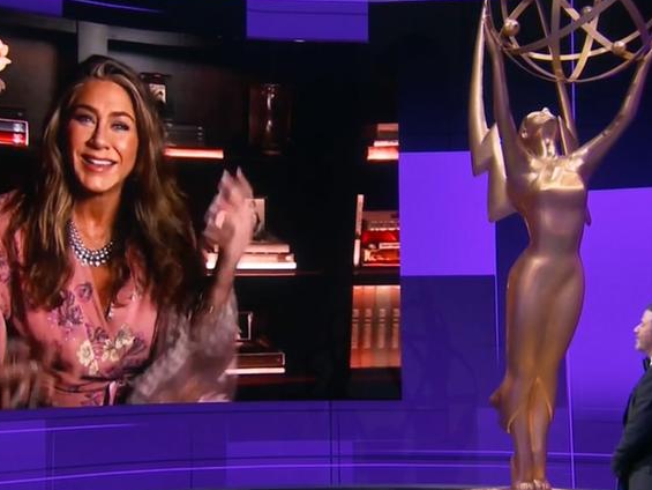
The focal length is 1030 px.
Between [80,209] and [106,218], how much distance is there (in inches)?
7.4

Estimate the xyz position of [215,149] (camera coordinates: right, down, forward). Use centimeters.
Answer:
(-77, -67, 722)

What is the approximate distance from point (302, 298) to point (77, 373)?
1.65 metres

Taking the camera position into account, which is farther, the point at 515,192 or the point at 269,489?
the point at 269,489

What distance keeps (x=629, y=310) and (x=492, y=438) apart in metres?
1.30

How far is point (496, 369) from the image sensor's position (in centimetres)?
723

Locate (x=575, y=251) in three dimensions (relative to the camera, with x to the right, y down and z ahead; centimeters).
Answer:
(124, 3, 511)

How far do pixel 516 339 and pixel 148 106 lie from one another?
3.23 metres

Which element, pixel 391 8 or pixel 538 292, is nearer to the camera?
pixel 538 292

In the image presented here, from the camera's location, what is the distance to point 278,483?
7194 millimetres

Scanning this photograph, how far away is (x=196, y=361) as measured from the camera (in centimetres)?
713

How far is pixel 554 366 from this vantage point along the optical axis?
5.08m

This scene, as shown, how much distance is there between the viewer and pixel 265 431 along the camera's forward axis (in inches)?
288

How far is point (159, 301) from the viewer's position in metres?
7.05

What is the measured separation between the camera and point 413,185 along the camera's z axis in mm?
7395

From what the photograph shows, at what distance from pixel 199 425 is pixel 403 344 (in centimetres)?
153

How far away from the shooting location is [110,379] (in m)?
6.83

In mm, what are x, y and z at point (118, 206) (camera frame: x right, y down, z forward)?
(-1394, -260, 6938)

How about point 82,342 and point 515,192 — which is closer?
point 515,192

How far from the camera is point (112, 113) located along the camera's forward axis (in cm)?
690

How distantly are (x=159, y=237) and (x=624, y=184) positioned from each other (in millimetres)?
3216
